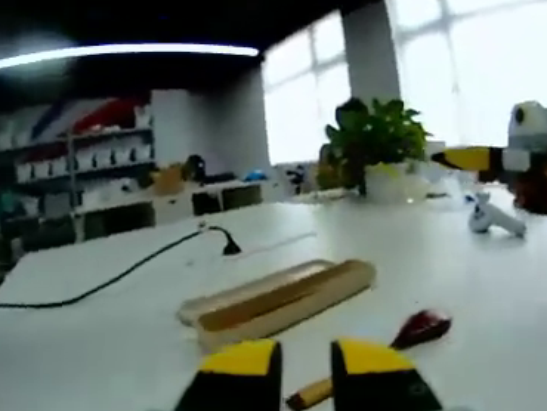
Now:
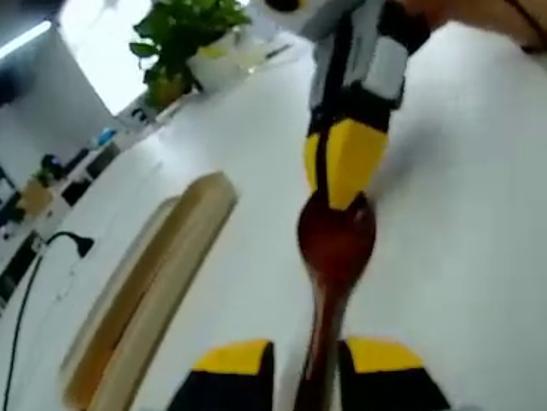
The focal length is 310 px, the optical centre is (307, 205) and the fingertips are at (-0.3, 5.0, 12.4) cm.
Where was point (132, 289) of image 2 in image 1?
[272, 297]
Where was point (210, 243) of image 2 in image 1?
[339, 301]
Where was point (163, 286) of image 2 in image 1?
[296, 308]
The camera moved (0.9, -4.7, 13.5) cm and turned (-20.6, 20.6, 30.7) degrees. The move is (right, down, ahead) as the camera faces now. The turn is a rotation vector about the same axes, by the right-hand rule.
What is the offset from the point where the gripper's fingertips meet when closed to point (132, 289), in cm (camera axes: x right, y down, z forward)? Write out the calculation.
Same point in image 1: (272, 297)
Lens distortion: too large to triangulate
Depth ≈ 20.4 cm
Right of the camera ≈ -13.4 cm
Down from the camera ≈ 6.4 cm
Offset = (right, down, depth) - fingertips = (-13.4, 6.4, 20.4) - (-0.3, 5.0, 12.4) = (-13.1, 1.4, 8.0) cm
Between the fingers? no
